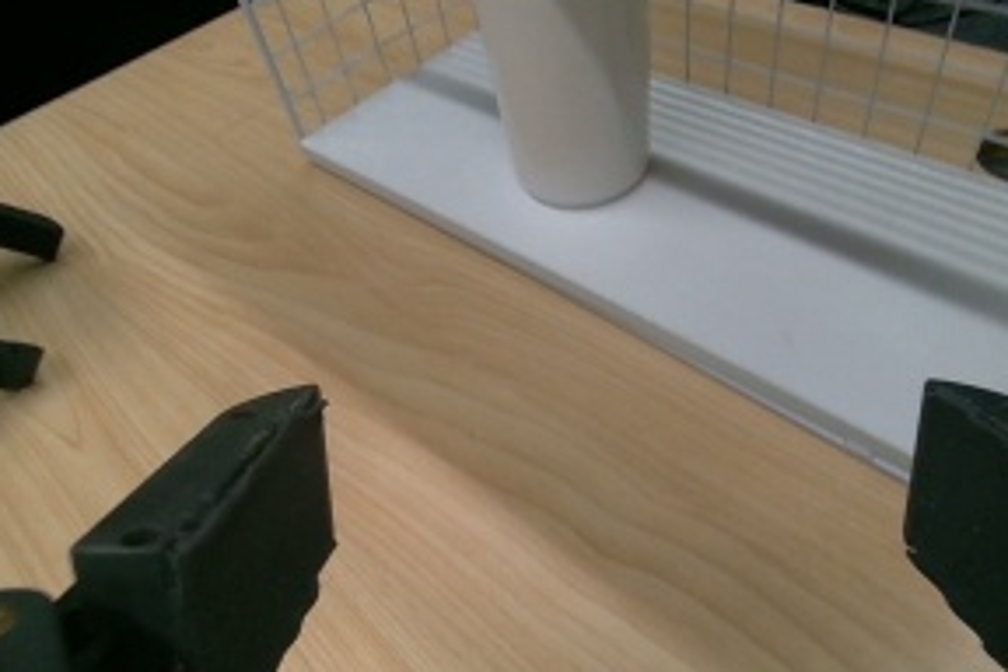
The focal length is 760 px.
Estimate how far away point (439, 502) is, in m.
0.280
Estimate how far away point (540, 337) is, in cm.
32.4
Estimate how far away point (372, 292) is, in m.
0.356
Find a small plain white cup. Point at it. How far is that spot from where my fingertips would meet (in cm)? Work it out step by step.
Where the fingertips would meet: at (615, 411), depth ≈ 11.2 cm
Small plain white cup: at (568, 78), depth ≈ 29.9 cm
Ahead = object depth - fingertip depth = 29.9 - 11.2 = 18.7 cm
Right of the fingertips ≈ -0.4 cm
Down from the fingertips ≈ -12.0 cm
Distance = √(ahead² + right² + down²) = √(18.7² + (-0.4)² + (-12.0)²) = 22.2 cm
